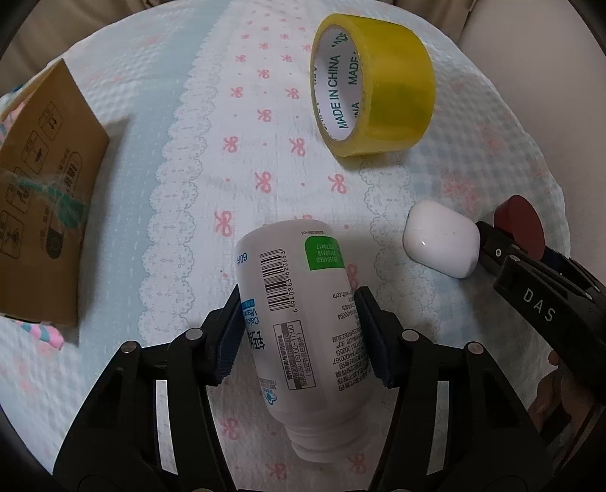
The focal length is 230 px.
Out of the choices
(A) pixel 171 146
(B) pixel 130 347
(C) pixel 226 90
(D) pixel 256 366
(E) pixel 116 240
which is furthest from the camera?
(C) pixel 226 90

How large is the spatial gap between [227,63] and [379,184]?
192mm

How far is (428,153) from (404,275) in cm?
9.5

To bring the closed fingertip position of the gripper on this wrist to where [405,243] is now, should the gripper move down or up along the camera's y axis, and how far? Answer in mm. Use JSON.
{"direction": "up", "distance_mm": 30}

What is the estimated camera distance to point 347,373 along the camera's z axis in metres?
0.079

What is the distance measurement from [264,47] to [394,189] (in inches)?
8.44

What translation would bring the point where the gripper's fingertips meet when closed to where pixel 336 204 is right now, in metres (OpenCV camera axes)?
(0.020, -0.053, 0.002)

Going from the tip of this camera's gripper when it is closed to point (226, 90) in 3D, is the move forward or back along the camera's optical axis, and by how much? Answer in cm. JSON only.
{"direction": "forward", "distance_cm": 2.9}

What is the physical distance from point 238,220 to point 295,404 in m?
0.095

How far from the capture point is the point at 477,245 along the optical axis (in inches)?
4.37

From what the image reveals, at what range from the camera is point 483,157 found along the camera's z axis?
15.9 cm

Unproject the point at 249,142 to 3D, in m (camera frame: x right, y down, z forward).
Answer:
(-0.035, -0.060, 0.139)

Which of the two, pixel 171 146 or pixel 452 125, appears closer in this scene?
pixel 171 146

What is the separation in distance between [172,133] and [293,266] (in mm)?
136

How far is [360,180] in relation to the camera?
13.8 cm

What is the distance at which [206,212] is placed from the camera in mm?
120

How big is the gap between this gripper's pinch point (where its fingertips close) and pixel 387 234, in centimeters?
6.1

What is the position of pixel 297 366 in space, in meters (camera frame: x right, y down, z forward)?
(-0.002, 0.049, 0.077)

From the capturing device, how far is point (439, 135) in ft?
0.525

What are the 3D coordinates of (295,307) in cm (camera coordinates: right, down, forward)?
(-0.3, 2.6, 8.2)

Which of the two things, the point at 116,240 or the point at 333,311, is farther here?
the point at 116,240

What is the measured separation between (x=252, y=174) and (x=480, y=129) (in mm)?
241

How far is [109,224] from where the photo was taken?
0.360ft

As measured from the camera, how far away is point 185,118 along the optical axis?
14.4cm

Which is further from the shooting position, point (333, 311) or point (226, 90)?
point (226, 90)

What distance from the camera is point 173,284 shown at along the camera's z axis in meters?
0.107

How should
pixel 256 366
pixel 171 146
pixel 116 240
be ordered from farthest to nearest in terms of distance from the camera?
pixel 171 146, pixel 116 240, pixel 256 366
